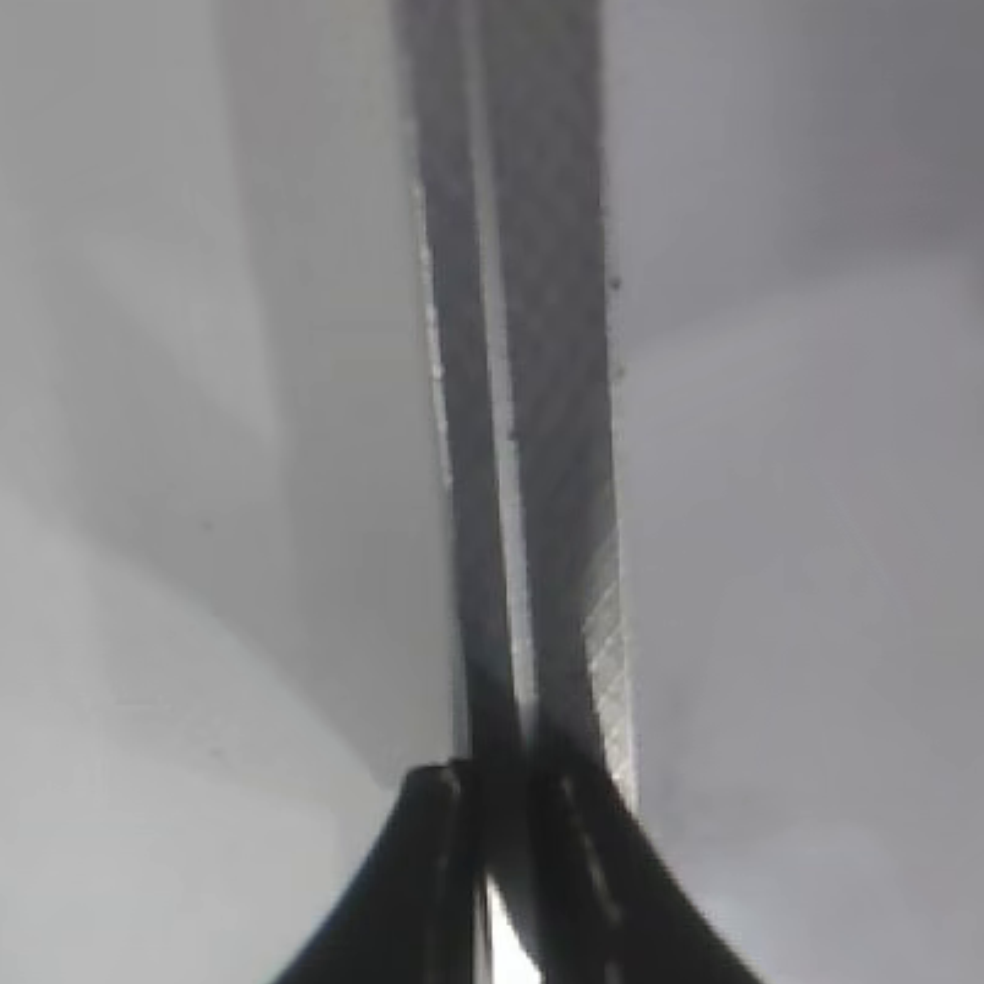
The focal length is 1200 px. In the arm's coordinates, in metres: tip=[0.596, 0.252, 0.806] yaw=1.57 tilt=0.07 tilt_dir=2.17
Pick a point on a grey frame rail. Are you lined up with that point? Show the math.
Grey frame rail: pixel (525, 385)
Going straight down, the gripper lands at: (499, 765)
Offset right in the image ≈ 0.002 m
Offset up in the image ≈ 0.045 m
Image right, in the arm's axes = (cos(yaw), sin(yaw)) = (cos(1.57), sin(1.57)) = (0.001, 1.000)
Image up, in the arm's axes = (-sin(yaw), cos(yaw)) = (-1.000, 0.001)
Move = offset right × image right + offset up × image up = 0.002 × (0.001, 1.000) + 0.045 × (-1.000, 0.001) = (-0.045, 0.002) m
New position = tip + move = (0.596, 0.252) + (-0.045, 0.002) = (0.551, 0.254) m
Length of the move = √((-0.045)² + 0.002²) = 0.045 m
Lined up (within 0.02 m)? 0.045 ≥ 0.02, so no
